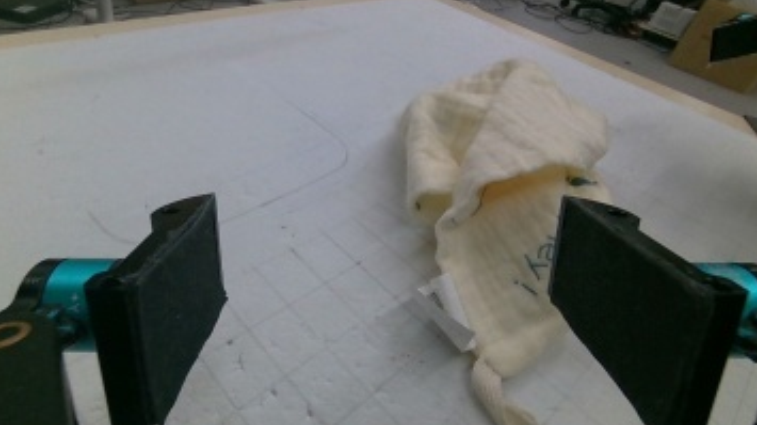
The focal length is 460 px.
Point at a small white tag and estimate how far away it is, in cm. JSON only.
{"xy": [436, 297], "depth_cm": 18.8}
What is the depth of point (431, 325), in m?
0.191
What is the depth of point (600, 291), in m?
0.084
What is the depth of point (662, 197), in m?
0.295
